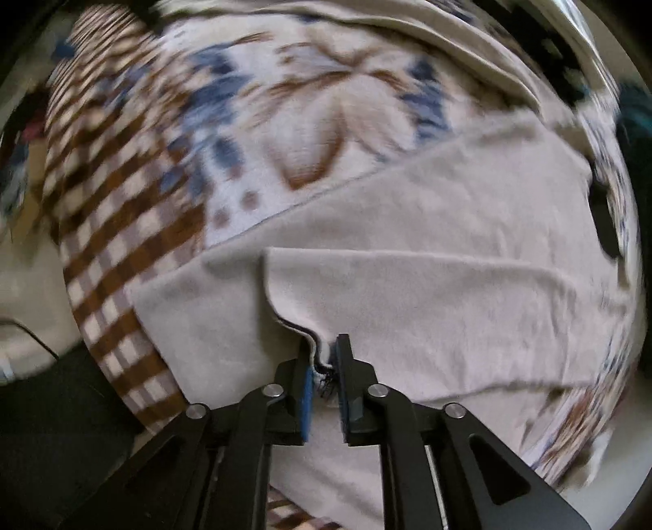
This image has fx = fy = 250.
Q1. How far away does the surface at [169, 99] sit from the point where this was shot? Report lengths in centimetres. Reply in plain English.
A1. The camera sees the surface at [169, 99] at a depth of 11.0 centimetres.

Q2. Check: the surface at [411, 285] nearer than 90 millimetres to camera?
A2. No.

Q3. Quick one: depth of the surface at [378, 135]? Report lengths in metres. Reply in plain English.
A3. The surface at [378, 135] appears at a camera distance of 0.124 metres.

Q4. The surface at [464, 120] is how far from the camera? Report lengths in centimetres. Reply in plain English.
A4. The z-distance from the camera to the surface at [464, 120] is 12.9 centimetres.

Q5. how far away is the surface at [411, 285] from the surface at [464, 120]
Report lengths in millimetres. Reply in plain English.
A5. The straight-line distance between the surface at [464, 120] and the surface at [411, 285] is 122 millimetres.

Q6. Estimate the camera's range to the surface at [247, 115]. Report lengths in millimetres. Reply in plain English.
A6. The surface at [247, 115] appears at a camera distance of 116 millimetres.

